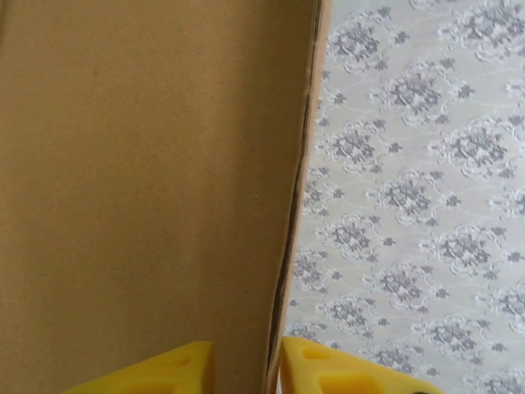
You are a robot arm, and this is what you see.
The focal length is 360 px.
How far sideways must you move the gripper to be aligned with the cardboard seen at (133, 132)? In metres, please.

0.042 m to the left

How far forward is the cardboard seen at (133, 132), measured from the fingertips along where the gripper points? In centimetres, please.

about 6.6 cm

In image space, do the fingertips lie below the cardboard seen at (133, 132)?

yes

